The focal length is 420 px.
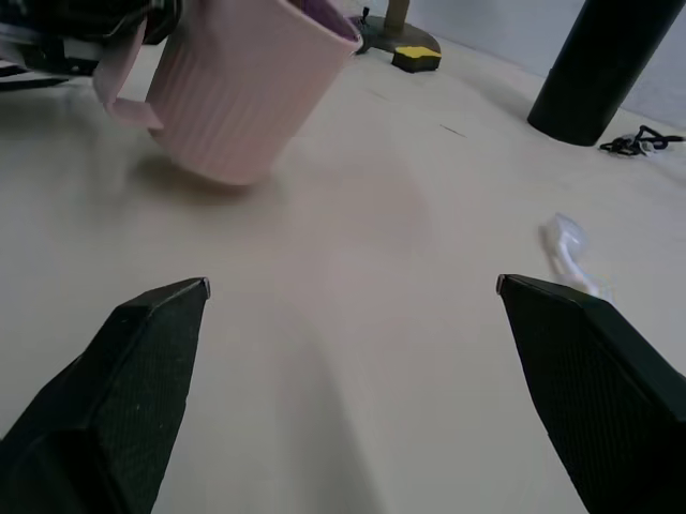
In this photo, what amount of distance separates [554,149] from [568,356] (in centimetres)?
43.8

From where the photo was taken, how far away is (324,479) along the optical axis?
14.2 centimetres

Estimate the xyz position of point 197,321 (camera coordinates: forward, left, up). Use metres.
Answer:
(0.098, 0.032, -0.015)

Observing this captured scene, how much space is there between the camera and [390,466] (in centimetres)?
15.0

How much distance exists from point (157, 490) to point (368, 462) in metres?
0.094

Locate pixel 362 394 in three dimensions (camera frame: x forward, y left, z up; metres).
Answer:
(0.170, -0.010, -0.056)

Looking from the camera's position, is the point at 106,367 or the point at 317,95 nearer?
the point at 106,367

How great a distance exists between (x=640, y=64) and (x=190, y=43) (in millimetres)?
437

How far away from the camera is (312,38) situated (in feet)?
0.608

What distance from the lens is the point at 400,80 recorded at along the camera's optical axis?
525mm

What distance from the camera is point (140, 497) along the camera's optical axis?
0.216 ft

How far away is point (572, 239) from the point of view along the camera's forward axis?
0.945 feet

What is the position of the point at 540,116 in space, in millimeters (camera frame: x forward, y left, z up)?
(475, -231, 159)

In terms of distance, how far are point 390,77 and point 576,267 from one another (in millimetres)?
363

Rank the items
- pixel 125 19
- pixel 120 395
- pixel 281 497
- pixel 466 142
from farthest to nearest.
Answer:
pixel 466 142, pixel 125 19, pixel 281 497, pixel 120 395

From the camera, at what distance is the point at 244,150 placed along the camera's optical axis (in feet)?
0.723

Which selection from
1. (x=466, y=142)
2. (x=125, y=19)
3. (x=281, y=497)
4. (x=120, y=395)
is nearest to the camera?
(x=120, y=395)

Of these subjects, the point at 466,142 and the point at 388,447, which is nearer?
the point at 388,447

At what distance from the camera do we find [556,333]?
0.257ft

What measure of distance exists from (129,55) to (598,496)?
23.0 cm

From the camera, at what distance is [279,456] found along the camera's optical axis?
0.474 ft

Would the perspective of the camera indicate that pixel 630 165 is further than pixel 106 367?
Yes

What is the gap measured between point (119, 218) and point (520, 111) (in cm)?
48.8
